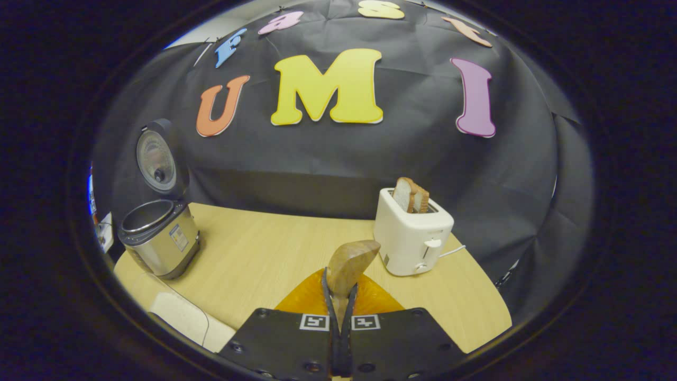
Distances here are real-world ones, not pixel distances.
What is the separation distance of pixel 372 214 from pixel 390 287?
1.016 feet

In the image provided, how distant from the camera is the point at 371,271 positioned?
356 mm

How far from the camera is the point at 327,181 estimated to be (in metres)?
0.543

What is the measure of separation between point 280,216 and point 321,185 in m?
0.200

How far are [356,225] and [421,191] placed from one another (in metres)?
0.264

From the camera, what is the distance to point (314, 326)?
0.061 meters

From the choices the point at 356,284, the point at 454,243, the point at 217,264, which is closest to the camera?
the point at 356,284

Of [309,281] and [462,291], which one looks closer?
[309,281]

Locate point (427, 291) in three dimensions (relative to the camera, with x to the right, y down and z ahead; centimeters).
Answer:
(18.7, 19.9, 28.2)

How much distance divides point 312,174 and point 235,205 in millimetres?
401

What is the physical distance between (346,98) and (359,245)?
1.626 ft

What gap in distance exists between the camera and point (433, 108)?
364mm

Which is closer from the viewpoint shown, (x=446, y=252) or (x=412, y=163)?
(x=446, y=252)

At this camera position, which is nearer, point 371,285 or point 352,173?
point 371,285

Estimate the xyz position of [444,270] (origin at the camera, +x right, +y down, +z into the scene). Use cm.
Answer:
(25.9, 17.4, 33.3)

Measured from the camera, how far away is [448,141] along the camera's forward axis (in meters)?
0.399

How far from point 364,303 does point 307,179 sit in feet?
1.657

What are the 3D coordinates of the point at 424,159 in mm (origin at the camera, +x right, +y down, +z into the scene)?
(259, -158, 449)

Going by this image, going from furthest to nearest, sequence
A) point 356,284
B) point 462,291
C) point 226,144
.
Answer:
point 226,144 → point 462,291 → point 356,284

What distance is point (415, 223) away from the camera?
285mm

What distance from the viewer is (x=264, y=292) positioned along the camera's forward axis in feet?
0.954

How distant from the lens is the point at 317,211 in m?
0.610

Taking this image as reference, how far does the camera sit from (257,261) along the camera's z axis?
0.378 m
